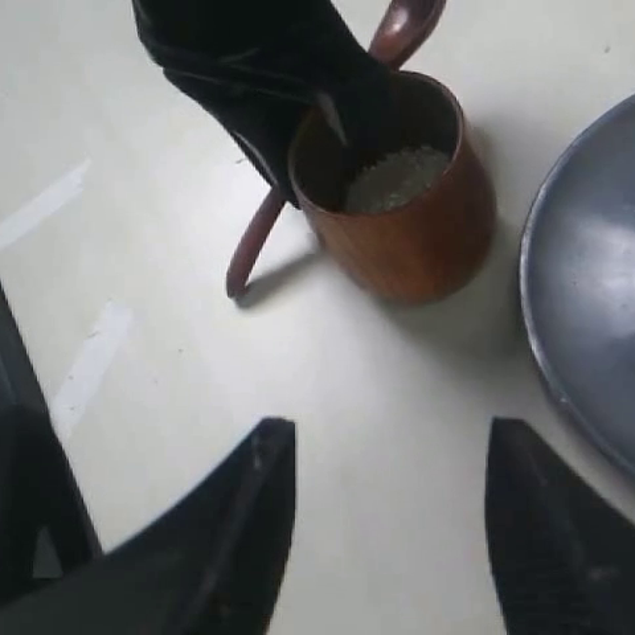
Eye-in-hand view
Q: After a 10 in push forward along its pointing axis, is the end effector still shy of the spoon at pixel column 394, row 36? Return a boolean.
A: false
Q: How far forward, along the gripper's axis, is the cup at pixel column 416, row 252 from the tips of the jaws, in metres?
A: approx. 0.124 m
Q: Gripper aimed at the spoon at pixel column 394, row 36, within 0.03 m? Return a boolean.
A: false
